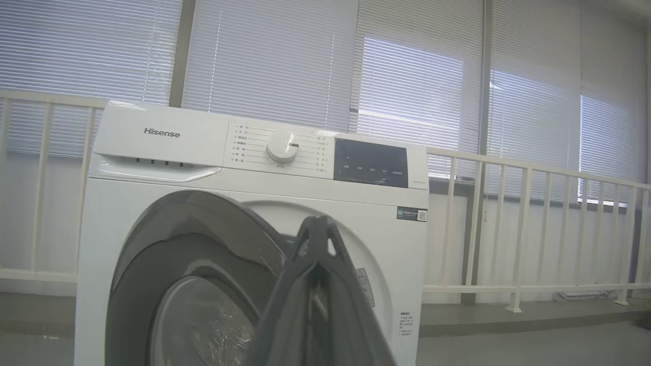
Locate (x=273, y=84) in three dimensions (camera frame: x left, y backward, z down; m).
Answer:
(0.231, -1.158, -0.420)

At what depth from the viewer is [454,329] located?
1.242m

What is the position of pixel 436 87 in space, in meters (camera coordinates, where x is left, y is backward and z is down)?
(-0.601, -1.335, -0.471)

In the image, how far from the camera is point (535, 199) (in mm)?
1267

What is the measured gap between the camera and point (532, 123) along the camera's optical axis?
1.447 m

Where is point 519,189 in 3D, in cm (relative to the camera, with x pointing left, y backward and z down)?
(-98.6, -123.9, 7.4)

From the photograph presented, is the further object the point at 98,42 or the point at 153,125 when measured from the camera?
the point at 98,42

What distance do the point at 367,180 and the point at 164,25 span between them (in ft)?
3.878

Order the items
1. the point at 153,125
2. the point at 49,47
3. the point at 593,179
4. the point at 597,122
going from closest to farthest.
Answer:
the point at 153,125
the point at 49,47
the point at 593,179
the point at 597,122

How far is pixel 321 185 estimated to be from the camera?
43.3 cm

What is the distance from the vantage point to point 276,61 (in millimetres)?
1159

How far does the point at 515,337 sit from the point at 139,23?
224.2cm

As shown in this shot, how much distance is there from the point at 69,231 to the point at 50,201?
0.141 m

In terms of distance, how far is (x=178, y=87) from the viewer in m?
1.075

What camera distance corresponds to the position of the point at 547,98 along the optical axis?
1.471 meters

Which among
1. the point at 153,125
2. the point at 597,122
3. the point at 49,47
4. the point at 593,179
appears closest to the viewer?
the point at 153,125

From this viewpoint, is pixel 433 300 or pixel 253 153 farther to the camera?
pixel 433 300

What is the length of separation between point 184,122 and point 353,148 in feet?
0.934

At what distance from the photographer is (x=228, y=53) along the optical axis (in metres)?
1.117

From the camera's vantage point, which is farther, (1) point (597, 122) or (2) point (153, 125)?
(1) point (597, 122)

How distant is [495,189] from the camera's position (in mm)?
1226

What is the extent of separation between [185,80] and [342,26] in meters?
0.778

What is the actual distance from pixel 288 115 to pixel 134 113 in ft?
2.679
